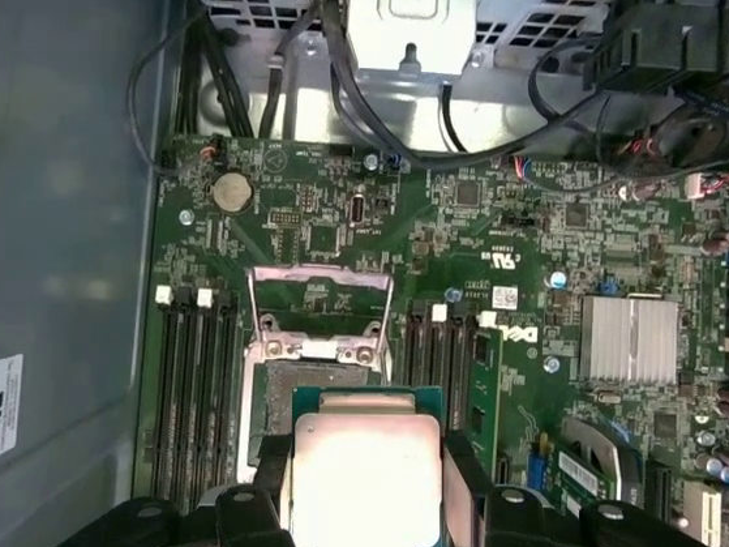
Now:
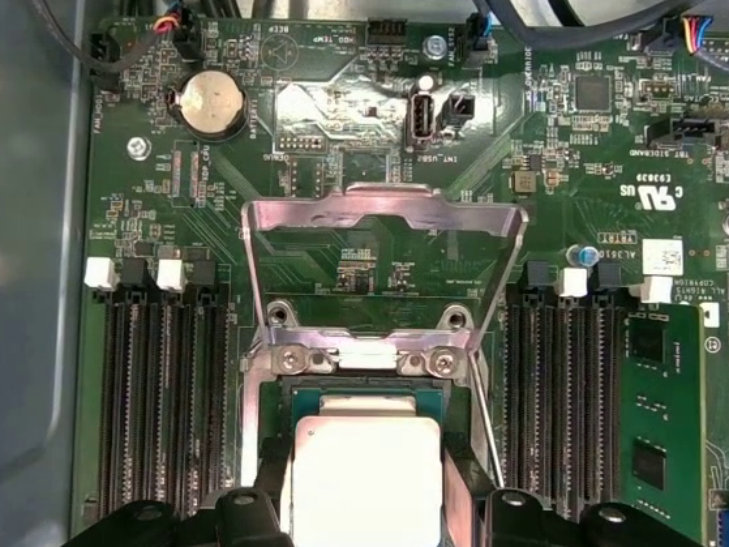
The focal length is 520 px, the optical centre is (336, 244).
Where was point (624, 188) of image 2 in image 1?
[483, 254]
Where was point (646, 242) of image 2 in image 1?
[495, 288]
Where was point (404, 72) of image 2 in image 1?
[352, 176]
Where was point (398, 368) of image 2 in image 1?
[337, 358]
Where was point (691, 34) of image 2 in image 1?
[519, 168]
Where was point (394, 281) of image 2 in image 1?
[338, 305]
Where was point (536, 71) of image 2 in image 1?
[433, 178]
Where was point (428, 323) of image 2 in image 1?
[358, 331]
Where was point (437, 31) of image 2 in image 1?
[373, 152]
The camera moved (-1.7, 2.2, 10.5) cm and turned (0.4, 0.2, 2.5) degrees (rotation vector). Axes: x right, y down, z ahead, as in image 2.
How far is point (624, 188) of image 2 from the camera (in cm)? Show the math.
Match in image 1: (483, 254)
Lens distortion: small
Without the rotation = (483, 254) rotated by (-0.4, -0.2, -2.5) degrees = (481, 251)
Shift in x = 481 − 624 = -143 px
Pixels from centre = 481 − 336 = 145 px
Depth = (focal length × move right − pixels from centre × move ahead) / shift = (520 × (-1.7) − 145 × 10.5) / (-143) = (-884 − 1522.5) / (-143) = -2406.5 / (-143) = 16.8 cm
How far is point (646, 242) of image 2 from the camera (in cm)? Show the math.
Match in image 1: (495, 288)
Lens distortion: small
Without the rotation = (495, 288) rotated by (-0.4, -0.2, -2.5) degrees = (495, 285)
Shift in x = 495 − 646 = -151 px
Pixels from centre = 495 − 336 = 159 px
Depth = (focal length × move right − pixels from centre × move ahead) / shift = (520 × (-1.7) − 159 × 10.5) / (-151) = (-884 − 1669.5) / (-151) = -2553.5 / (-151) = 16.9 cm
